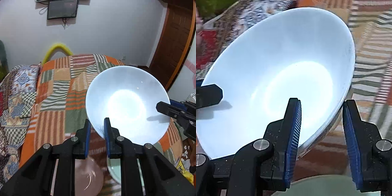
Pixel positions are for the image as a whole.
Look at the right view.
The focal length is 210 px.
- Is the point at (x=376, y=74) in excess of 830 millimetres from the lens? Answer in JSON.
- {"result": false}
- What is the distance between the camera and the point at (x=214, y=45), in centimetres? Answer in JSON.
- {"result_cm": 89.6}
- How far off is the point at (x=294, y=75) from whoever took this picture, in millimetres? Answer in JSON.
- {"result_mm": 194}
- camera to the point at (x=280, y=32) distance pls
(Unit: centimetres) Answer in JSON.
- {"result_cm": 19.7}
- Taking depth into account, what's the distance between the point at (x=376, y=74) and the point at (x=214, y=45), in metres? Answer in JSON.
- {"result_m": 0.758}
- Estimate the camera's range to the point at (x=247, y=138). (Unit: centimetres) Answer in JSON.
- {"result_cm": 17.6}
